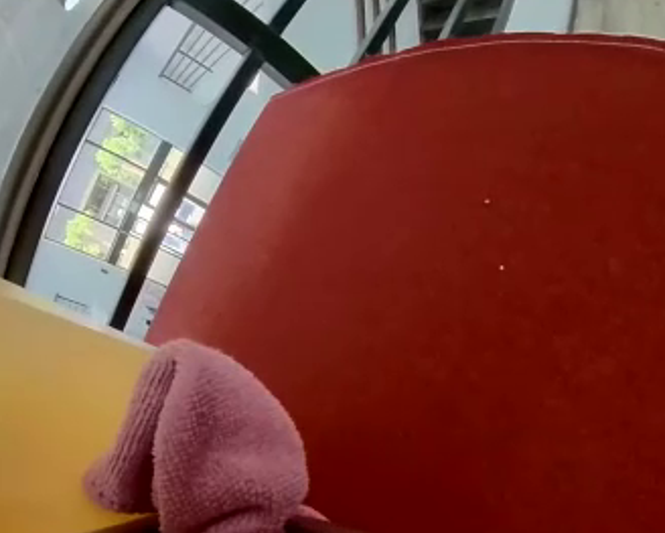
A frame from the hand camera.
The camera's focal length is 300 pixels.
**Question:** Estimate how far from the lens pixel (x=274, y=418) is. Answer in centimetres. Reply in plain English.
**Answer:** 7.8 cm or so.

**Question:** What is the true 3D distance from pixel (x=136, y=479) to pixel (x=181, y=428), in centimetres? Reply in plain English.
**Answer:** The distance is about 2.5 cm.

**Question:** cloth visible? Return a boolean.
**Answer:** true

